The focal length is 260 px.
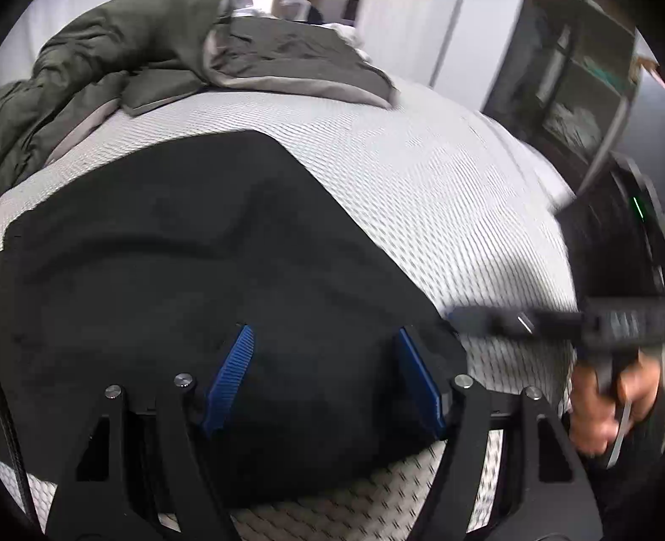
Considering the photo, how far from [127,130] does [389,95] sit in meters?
0.647

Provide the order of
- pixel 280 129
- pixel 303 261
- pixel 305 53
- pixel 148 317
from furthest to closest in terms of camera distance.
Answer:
pixel 305 53, pixel 280 129, pixel 303 261, pixel 148 317

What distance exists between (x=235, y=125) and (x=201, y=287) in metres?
0.357

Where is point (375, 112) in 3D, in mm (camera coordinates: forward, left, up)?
(518, -101, 363)

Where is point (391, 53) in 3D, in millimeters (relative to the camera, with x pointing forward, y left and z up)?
(1746, -566, 2005)

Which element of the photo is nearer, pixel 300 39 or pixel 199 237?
pixel 199 237

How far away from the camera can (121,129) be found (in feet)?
1.078

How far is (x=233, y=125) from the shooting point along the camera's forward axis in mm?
373

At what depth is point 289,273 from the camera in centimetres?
16.3

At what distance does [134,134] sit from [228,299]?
17.33 inches

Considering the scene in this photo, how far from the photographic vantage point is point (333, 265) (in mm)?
173

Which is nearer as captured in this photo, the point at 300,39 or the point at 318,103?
the point at 318,103

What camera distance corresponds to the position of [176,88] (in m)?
0.401

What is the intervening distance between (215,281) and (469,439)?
0.495 feet

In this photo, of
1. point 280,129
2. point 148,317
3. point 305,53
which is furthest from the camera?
point 305,53

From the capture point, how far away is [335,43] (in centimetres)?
80.3

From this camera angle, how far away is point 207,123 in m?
0.371

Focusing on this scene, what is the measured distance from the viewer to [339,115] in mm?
463

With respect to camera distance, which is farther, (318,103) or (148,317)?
(318,103)

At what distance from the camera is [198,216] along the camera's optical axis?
0.170m

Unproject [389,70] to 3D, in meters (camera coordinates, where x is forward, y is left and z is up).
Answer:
(1.890, -0.559, 1.889)

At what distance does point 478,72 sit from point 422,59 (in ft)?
1.885

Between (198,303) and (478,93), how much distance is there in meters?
2.763
